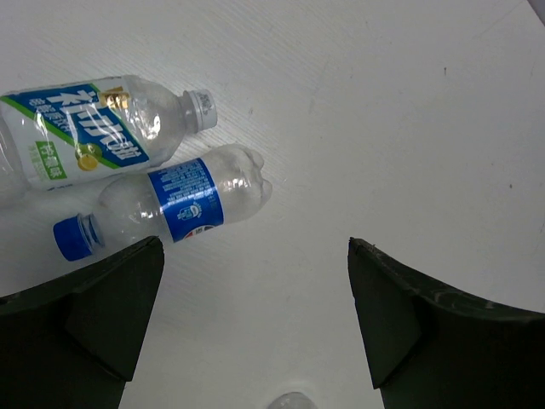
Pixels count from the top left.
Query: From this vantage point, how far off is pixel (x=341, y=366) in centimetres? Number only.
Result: 38.4
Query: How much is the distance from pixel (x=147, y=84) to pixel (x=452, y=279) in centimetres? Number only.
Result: 43.5
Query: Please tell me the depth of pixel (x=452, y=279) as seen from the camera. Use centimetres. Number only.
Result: 44.5
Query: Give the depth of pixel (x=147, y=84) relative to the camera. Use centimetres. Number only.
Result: 22.5
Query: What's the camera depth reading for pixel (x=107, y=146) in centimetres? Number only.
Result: 20.8
